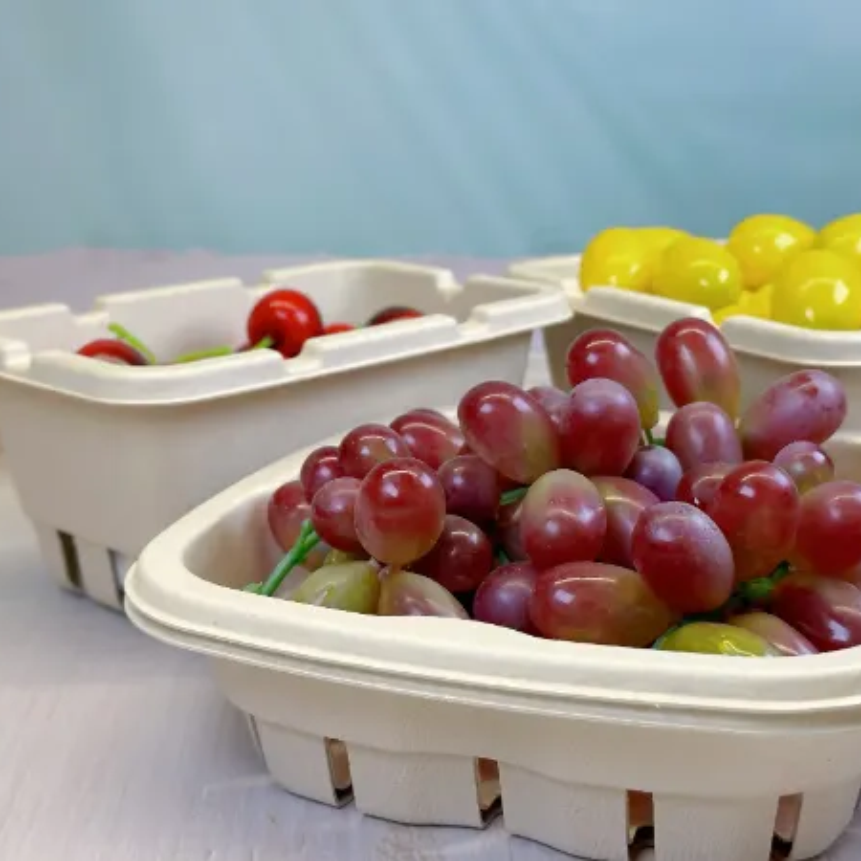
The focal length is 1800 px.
* **the basket with yellow tomatoes at pixel (825, 316) vs the red grape at pixel (597, 605) nearer:** the red grape
* **distant one of the surface at (580, 138), the surface at (837, 354):** the surface at (580, 138)
* **the surface at (337, 515) observed depth:** 32.0 cm
* **the surface at (132, 18) observed depth:** 57.8 cm
* **the basket with yellow tomatoes at pixel (825, 316) distance from the red grape at pixel (597, 605):** 14.2 cm
